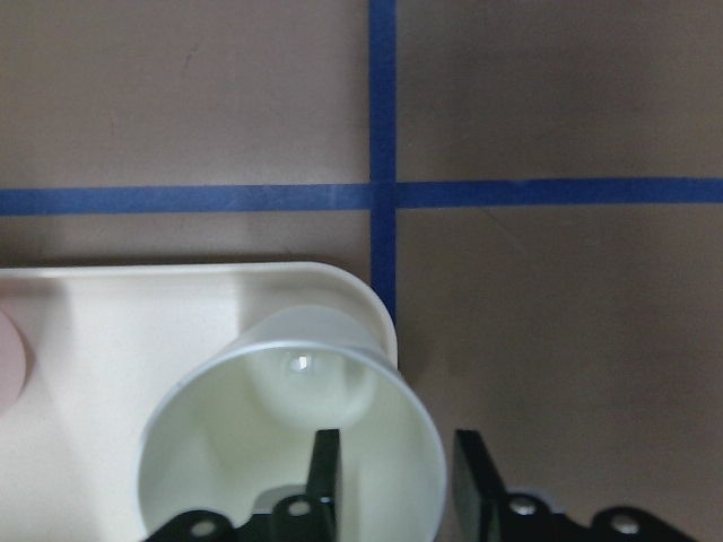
In terms of distance to the camera, between point (159,508) and point (687,132) the larger belongs to point (687,132).
Of point (159,346) and point (238,483), the camera is closer to point (238,483).
The camera sees point (694,195) at a depth of 20.6 cm.
In camera coordinates, point (564,346) has a depth of 21.6 cm.
